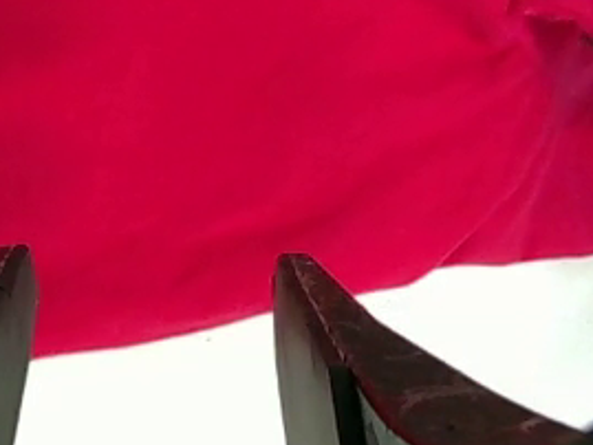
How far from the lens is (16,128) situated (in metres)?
0.185

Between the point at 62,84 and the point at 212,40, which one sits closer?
the point at 62,84

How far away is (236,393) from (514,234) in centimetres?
12.9

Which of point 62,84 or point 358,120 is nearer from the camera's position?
point 62,84

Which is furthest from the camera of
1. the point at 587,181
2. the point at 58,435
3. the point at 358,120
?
the point at 587,181

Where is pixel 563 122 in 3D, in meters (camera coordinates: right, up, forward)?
(0.097, 0.037, 0.332)

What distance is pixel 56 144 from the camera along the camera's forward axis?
19.4 centimetres

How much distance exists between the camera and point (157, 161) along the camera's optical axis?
0.218 m

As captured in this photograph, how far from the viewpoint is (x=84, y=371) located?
23.4 centimetres

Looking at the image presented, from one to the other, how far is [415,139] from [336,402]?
193 millimetres

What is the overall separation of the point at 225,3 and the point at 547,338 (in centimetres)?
28.8

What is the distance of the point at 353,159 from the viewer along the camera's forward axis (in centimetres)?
26.1

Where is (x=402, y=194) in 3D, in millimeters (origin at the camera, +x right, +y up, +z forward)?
(33, 9, 279)

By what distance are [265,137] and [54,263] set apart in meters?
0.067

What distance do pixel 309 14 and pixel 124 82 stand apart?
58 millimetres

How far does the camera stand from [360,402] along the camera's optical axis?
86 millimetres

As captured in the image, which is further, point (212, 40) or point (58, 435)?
point (58, 435)

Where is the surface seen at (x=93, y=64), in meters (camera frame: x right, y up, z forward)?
(-0.046, 0.036, 0.193)

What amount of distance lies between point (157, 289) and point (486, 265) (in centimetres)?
16.4

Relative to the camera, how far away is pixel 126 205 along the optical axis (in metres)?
0.218

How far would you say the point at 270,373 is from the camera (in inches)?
11.52

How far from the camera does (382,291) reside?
320 mm

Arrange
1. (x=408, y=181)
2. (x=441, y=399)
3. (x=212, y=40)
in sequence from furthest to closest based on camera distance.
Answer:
(x=408, y=181), (x=212, y=40), (x=441, y=399)
